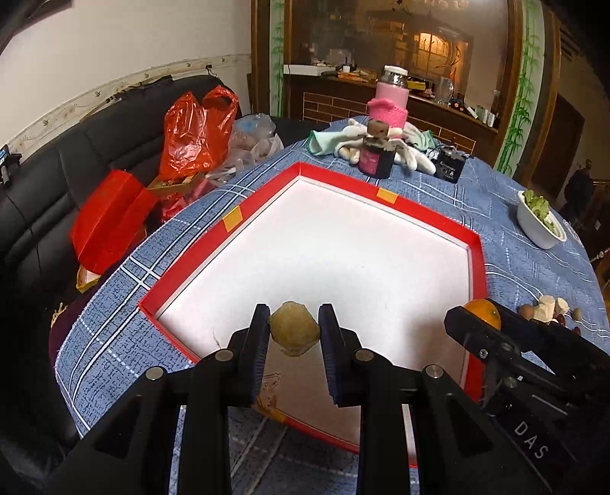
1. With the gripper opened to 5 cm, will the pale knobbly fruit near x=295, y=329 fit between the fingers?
yes
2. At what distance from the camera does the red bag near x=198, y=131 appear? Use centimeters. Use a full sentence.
The camera sees the red bag near x=198, y=131 at a depth of 66.8 cm.
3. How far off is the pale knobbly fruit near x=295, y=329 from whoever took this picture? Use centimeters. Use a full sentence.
From the lens, the pale knobbly fruit near x=295, y=329 is about 10.8 cm away.
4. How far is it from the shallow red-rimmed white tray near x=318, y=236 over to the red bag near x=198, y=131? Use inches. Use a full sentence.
Between the shallow red-rimmed white tray near x=318, y=236 and the red bag near x=198, y=131, the distance is 26.2 in.
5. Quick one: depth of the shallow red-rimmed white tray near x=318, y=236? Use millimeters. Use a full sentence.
From where the picture was taken, the shallow red-rimmed white tray near x=318, y=236 is about 242 mm away.
